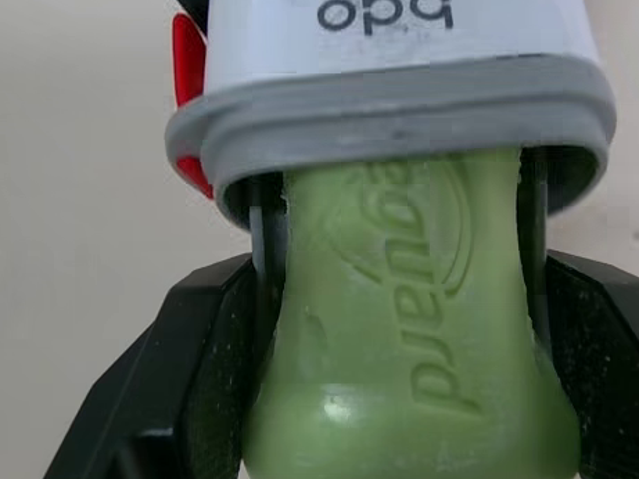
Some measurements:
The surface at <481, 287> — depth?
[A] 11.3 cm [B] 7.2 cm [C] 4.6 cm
[B] 7.2 cm
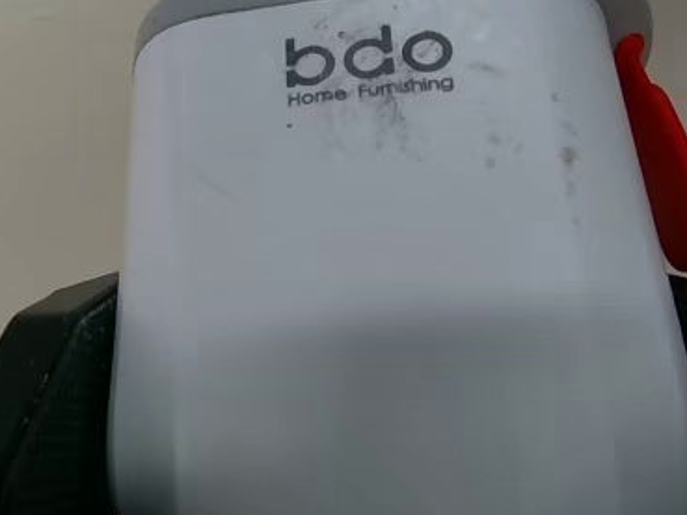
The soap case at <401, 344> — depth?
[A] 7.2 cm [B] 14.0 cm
[A] 7.2 cm
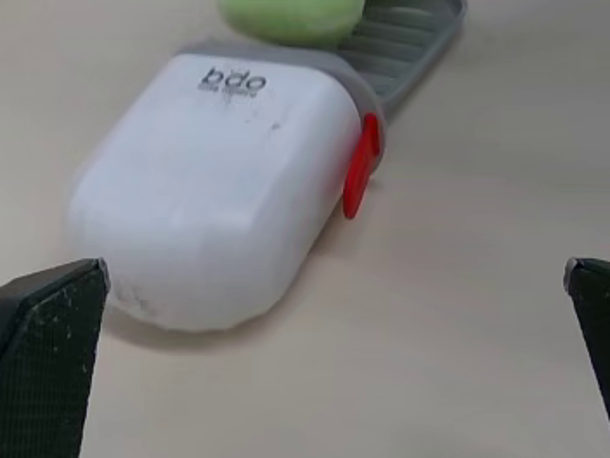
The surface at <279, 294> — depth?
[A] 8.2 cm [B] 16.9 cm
[B] 16.9 cm
